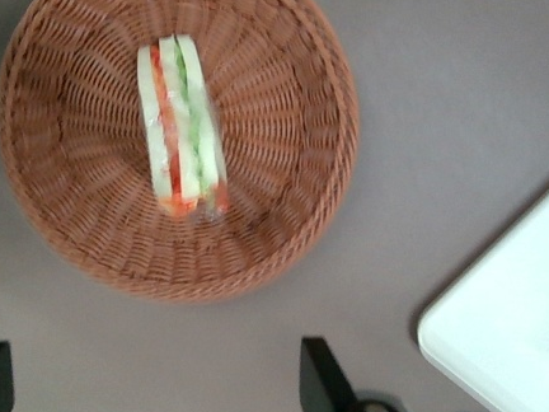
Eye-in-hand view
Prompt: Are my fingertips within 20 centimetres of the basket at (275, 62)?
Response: no

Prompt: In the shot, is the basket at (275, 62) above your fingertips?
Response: yes

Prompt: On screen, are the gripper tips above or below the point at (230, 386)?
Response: above

